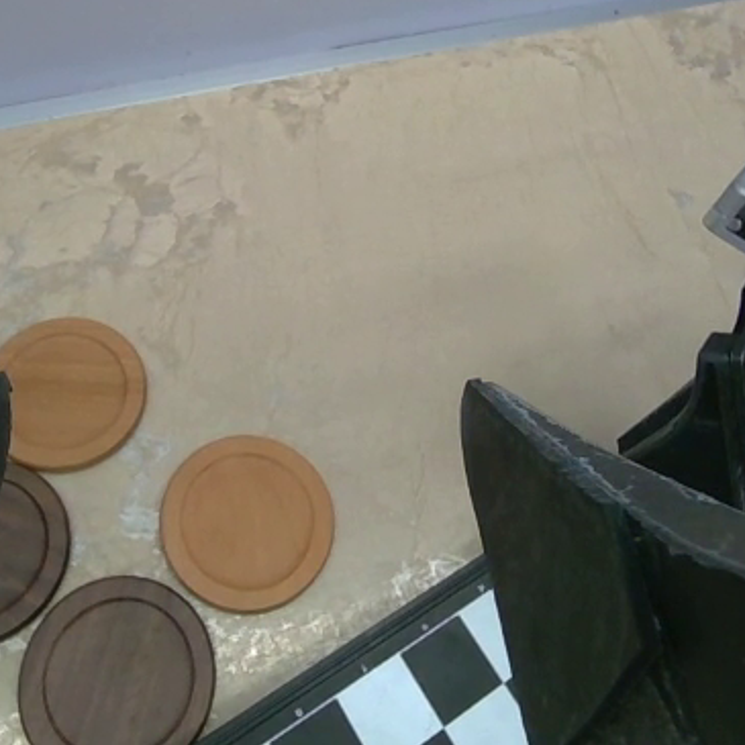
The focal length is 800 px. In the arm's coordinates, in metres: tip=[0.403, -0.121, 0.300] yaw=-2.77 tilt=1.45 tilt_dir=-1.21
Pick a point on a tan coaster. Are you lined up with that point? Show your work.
Tan coaster: pixel (245, 509)
Where the gripper would land if lowered straight down: (211, 648)
Offset right in the image ~ 0.015 m
Offset up in the image ~ 0.067 m
Image right, in the arm's axes = (cos(yaw), sin(yaw)) = (cos(-2.77), sin(-2.77)) = (-0.932, -0.363)
Image up, in the arm's axes = (-sin(yaw), cos(yaw)) = (0.363, -0.932)
Move = offset right * image right + offset up * image up = 0.015 * (-0.932, -0.363) + 0.067 * (0.363, -0.932) = (0.010, -0.068) m
New position = tip + move = (0.403, -0.121) + (0.010, -0.068) = (0.413, -0.189) m
Length of the move = sqrt(0.010**2 + (-0.068)**2) = 0.069 m
Lined up (within 0.02 m)? 0.069 >= 0.02, so no
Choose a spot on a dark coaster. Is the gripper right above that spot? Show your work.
Dark coaster: pixel (27, 545)
Where the gripper would land if lowered straight down: (211, 648)
Offset right in the image ~ -0.094 m
Offset up in the image ~ 0.046 m
Image right, in the arm's axes = (cos(yaw), sin(yaw)) = (cos(-2.77), sin(-2.77)) = (-0.932, -0.363)
Image up, in the arm's axes = (-sin(yaw), cos(yaw)) = (0.363, -0.932)
Move = offset right * image right + offset up * image up = -0.094 * (-0.932, -0.363) + 0.046 * (0.363, -0.932) = (0.104, -0.009) m
New position = tip + move = (0.403, -0.121) + (0.104, -0.009) = (0.507, -0.130) m
Length of the move = sqrt(0.104**2 + (-0.009)**2) = 0.104 m
Lined up (within 0.02 m)? 0.104 >= 0.02, so no
